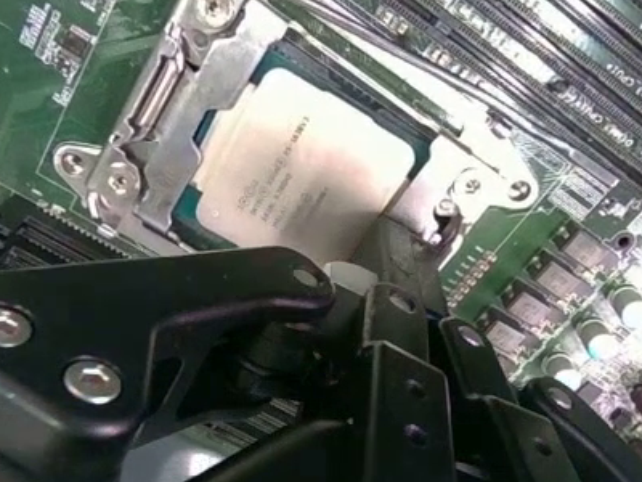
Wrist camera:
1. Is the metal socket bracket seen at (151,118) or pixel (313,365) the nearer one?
Closer: pixel (313,365)
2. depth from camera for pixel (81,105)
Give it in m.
It's about 0.156 m away.
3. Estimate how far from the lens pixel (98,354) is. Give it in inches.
Maybe 3.0 in.
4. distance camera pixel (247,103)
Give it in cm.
Around 14.6 cm.
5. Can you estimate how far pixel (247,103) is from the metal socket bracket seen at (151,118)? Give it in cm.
Estimated: 2.3 cm.
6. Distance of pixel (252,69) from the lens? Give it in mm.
Roughly 143 mm.
